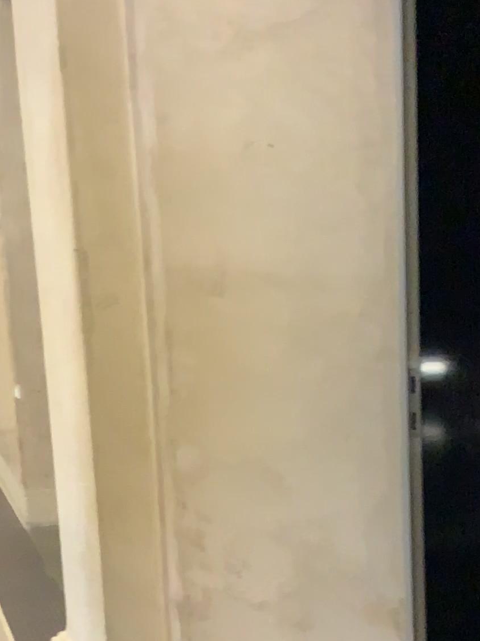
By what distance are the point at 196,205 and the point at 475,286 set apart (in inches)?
30.8

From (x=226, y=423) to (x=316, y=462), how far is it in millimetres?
260

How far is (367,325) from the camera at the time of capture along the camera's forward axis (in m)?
2.34

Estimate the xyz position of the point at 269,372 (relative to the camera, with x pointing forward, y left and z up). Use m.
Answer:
(2.34, -0.08, -0.13)

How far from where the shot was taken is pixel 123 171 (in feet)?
7.55

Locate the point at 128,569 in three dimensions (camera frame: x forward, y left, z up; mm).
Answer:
(2395, 296, -659)

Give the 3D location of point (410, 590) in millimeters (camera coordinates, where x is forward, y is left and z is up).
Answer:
(2434, -467, -739)

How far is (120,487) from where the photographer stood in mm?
2393

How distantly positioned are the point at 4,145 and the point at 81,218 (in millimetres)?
2442

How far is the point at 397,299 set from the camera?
7.69 feet

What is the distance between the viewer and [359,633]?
2439 mm

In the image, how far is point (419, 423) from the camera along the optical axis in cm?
241

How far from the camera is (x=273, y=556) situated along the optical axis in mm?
2388

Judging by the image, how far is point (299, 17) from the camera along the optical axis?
224 centimetres

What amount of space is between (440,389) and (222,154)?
852 millimetres

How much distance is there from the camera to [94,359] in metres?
2.34

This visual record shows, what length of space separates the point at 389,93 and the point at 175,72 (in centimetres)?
53
